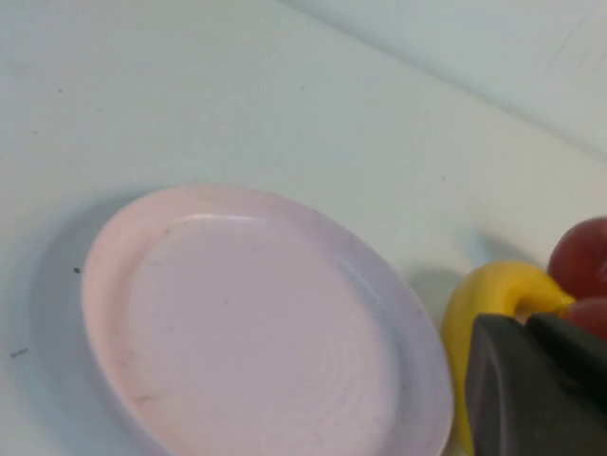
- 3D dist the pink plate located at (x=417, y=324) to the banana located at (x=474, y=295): 3.6 cm
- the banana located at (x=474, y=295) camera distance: 32.1 cm
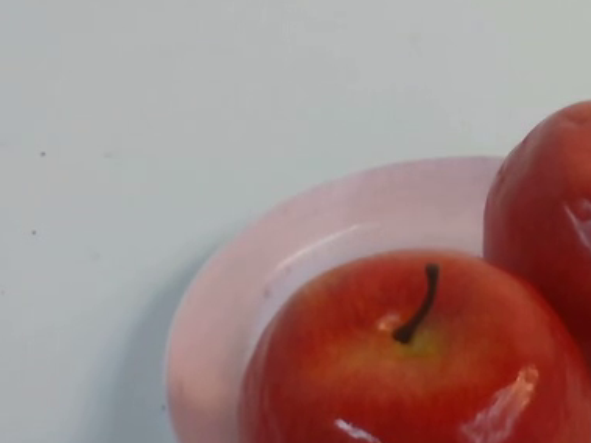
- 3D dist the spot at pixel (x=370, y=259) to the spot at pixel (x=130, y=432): 9.7 cm
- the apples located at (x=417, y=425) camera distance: 18.2 cm
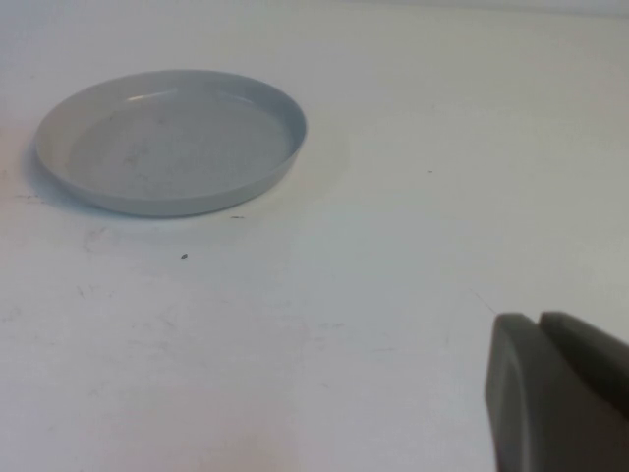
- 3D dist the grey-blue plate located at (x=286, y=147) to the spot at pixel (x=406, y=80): 15.1 cm
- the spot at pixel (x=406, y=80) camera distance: 48.1 cm
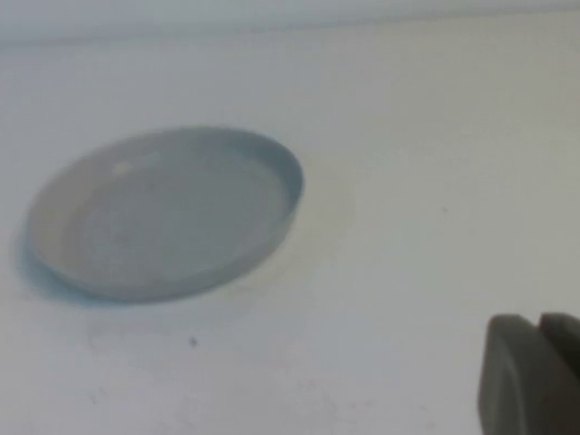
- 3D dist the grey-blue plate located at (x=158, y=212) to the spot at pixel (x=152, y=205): 0.9 cm
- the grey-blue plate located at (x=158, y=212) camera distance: 40.5 cm
